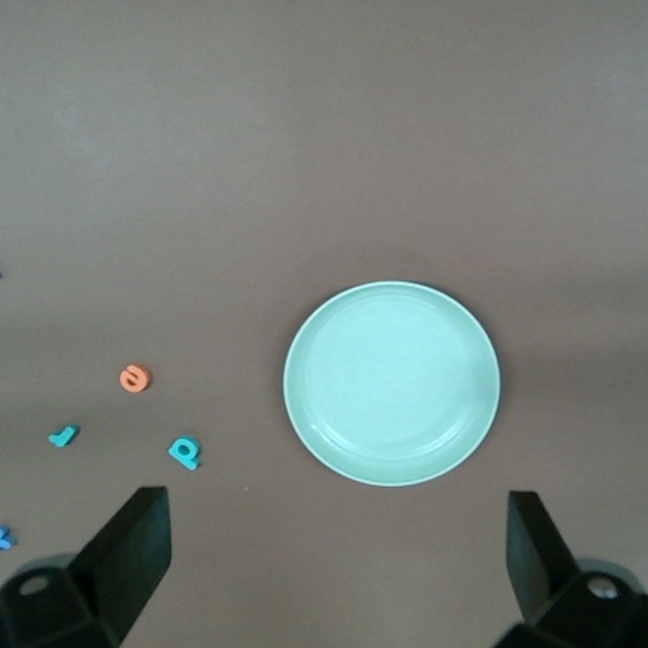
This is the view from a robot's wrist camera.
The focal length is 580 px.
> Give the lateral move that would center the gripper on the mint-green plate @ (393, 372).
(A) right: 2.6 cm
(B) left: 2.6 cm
(A)
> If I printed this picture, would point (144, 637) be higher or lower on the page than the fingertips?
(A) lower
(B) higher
(A)
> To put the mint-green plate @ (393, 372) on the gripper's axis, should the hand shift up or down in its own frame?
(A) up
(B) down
(B)
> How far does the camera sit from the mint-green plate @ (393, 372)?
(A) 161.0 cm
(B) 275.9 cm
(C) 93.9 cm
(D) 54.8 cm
(D)
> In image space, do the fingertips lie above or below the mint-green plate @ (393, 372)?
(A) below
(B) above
(A)
